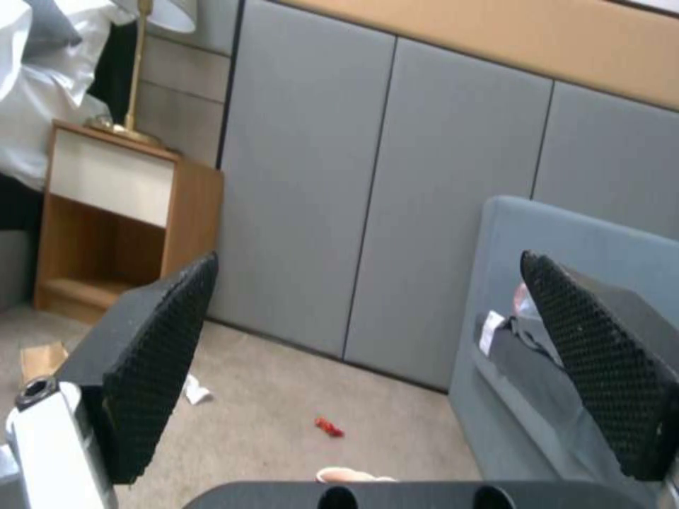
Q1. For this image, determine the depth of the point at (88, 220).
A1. about 1.22 m

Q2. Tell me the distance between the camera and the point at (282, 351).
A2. about 1.29 m

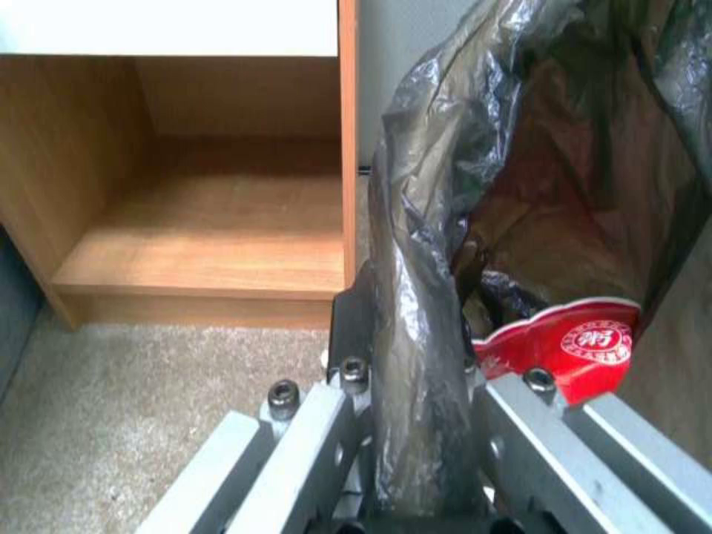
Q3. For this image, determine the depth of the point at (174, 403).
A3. about 0.43 m

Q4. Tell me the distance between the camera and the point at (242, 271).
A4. about 0.47 m

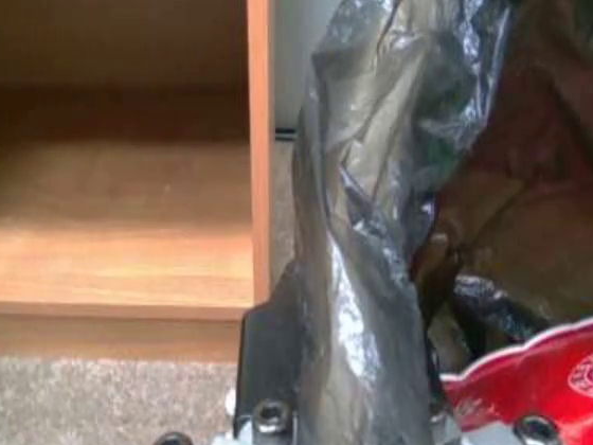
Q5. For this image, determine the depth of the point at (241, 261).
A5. about 0.48 m

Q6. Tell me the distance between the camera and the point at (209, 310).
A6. about 0.45 m

